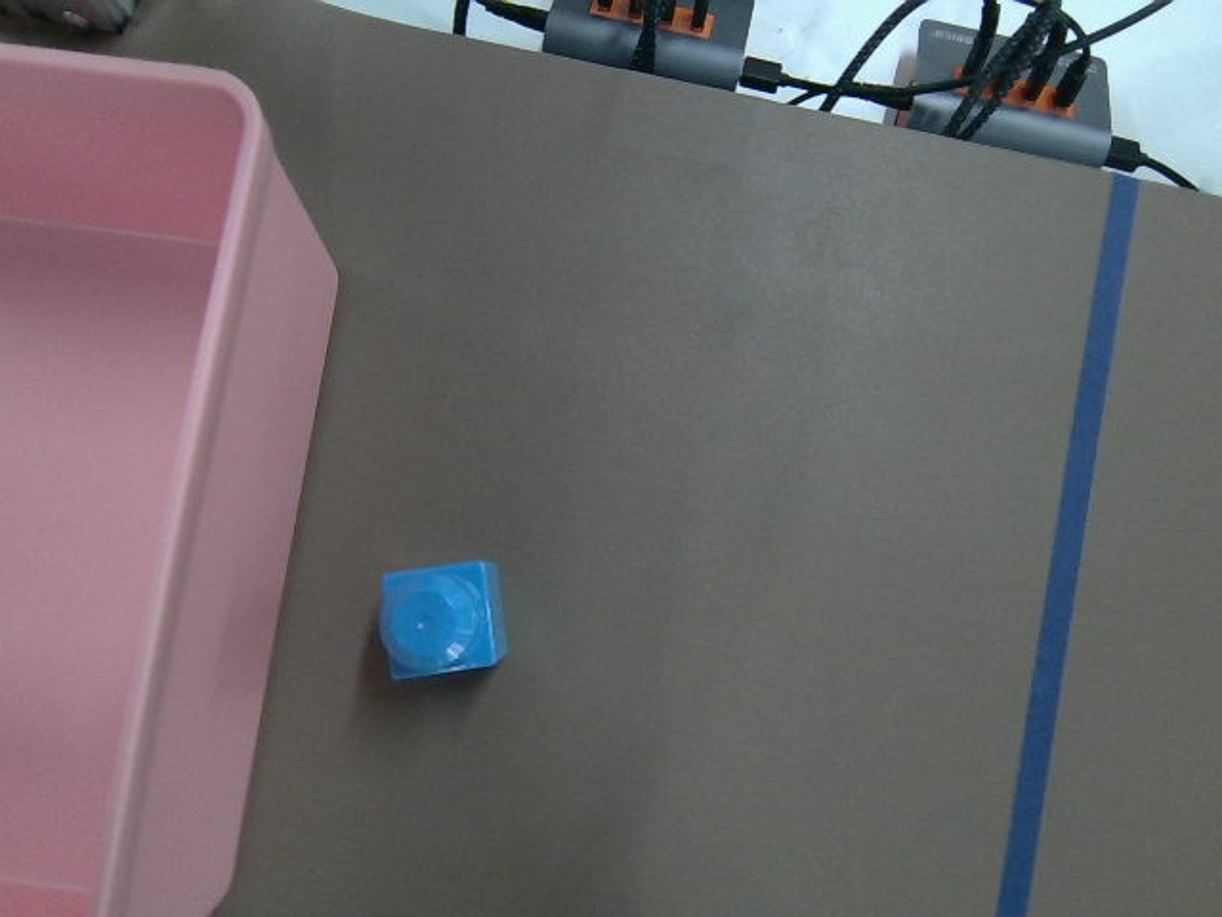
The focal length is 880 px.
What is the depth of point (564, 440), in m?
0.310
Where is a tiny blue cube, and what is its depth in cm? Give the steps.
Location: (443, 621)
Endpoints: (434, 569), (448, 671)
Size in pixels = sqrt((448 - 434)^2 + (671 - 569)^2) = 103 px
Physical size: about 2.9 cm
Depth = focal length * physical size / size in pixels = 880 * 2.9 / 103 = 24.8 cm
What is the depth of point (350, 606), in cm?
29.9
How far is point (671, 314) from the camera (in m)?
0.318
